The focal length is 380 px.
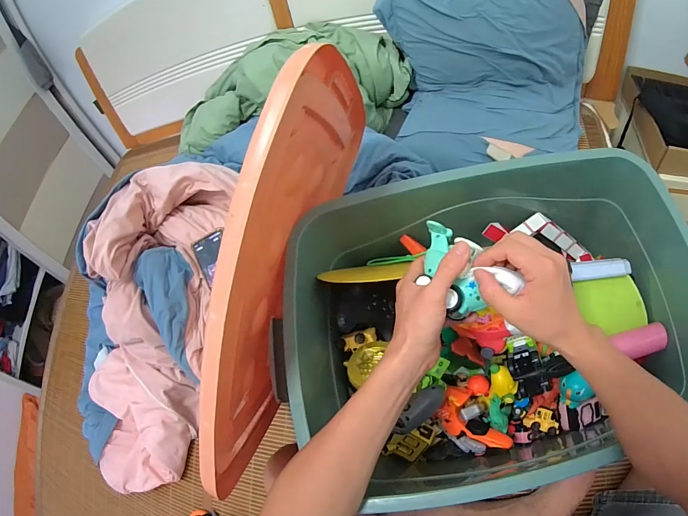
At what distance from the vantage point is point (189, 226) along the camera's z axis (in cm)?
69.3

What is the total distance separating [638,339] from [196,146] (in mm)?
1044

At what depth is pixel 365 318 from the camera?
0.50 metres

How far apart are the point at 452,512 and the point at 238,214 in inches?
19.84

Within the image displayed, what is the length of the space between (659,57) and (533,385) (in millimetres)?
848

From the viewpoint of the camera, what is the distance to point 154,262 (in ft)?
2.11

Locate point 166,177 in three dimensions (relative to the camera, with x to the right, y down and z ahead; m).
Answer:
(-0.339, -0.147, 0.646)

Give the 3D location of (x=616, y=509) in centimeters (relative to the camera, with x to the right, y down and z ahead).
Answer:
(36.8, 37.2, 35.7)

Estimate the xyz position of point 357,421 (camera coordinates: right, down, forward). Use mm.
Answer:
(7, 146, 324)

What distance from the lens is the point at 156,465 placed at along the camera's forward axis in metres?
0.67

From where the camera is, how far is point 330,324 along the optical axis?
53.3 centimetres

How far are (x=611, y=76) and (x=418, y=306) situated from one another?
0.81 m

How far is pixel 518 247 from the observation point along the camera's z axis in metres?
0.31

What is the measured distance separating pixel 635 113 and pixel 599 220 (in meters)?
0.42

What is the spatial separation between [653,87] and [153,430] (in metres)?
1.35

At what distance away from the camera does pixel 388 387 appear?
0.33 metres

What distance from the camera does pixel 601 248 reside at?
511 mm

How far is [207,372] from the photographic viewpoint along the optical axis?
31.9cm
